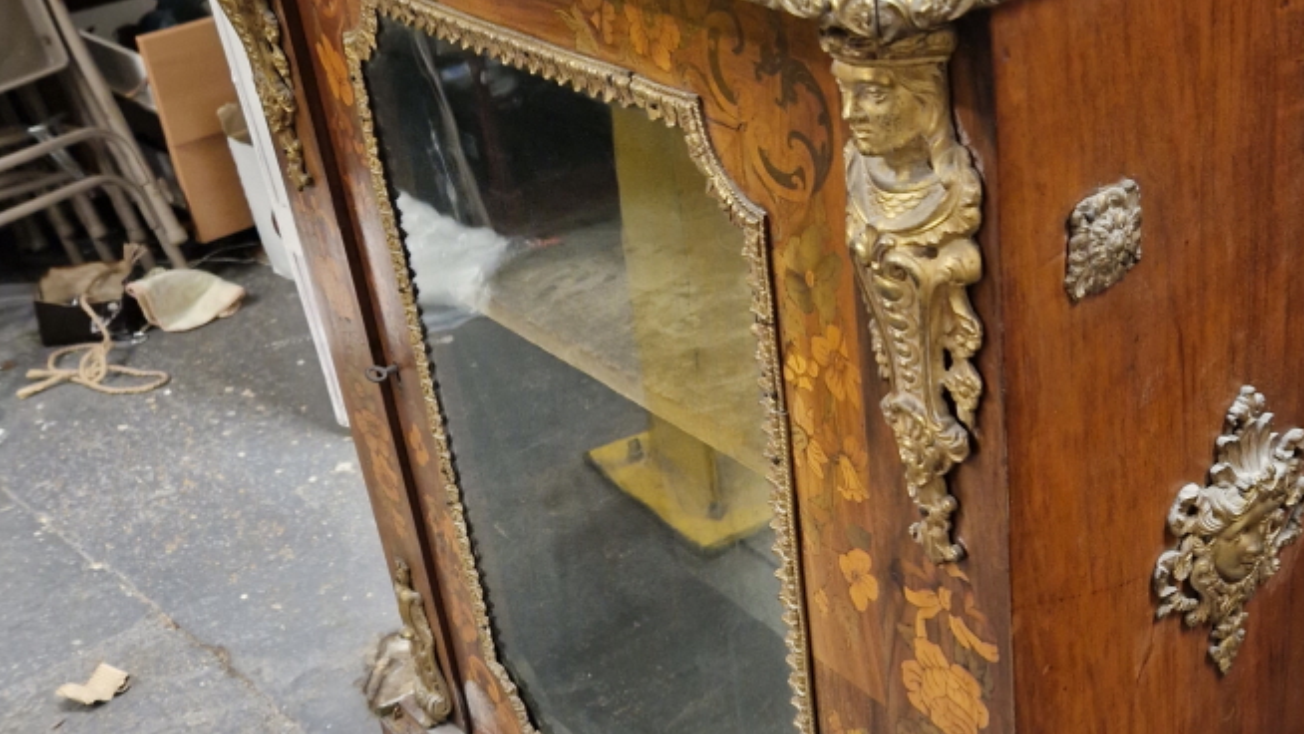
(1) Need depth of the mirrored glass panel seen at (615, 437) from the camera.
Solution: 122 cm
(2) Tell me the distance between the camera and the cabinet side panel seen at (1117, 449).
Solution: 90 cm
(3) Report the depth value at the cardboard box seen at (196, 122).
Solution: 274 cm
